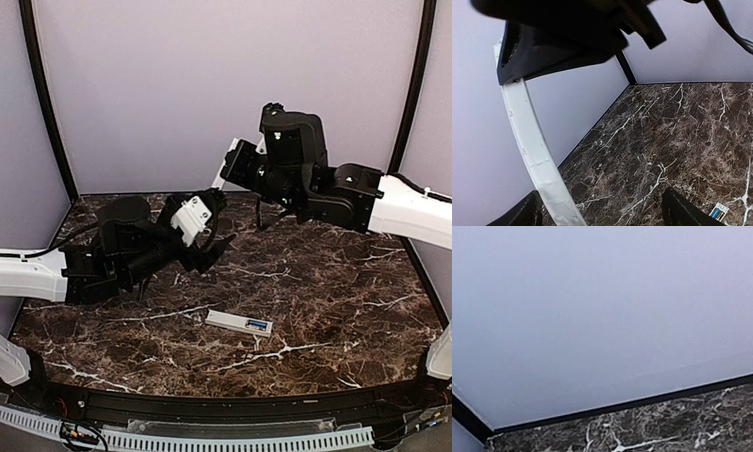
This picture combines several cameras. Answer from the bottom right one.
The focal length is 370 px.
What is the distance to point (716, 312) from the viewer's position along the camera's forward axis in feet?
1.79

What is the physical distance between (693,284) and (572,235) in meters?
0.18

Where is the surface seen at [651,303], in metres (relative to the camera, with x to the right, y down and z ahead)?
(0.074, -0.054, 0.558)

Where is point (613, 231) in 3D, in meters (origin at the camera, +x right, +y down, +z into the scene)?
(0.019, -0.146, 0.496)

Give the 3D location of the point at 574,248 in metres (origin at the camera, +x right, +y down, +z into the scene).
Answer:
(-0.036, -0.129, 0.522)

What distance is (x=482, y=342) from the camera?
0.67 m

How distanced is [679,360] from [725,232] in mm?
234

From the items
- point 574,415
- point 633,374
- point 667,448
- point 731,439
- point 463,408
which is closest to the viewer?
point 731,439

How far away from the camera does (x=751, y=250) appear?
1.559ft

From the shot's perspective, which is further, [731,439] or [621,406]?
[621,406]

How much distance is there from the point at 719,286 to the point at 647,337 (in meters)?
0.15

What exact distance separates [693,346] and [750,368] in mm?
107

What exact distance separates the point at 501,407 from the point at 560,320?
0.978 ft

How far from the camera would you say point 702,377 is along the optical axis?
627mm

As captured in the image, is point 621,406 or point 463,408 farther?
point 463,408

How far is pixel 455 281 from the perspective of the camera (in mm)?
588

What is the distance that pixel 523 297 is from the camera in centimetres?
59.1

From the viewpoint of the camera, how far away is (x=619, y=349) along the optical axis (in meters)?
0.63

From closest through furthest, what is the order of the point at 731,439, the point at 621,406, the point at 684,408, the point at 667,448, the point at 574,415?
the point at 731,439, the point at 667,448, the point at 684,408, the point at 621,406, the point at 574,415

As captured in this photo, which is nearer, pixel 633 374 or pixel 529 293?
pixel 529 293

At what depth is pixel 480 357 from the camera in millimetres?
699

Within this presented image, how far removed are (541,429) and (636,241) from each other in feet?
1.41

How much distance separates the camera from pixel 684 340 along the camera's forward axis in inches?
23.25
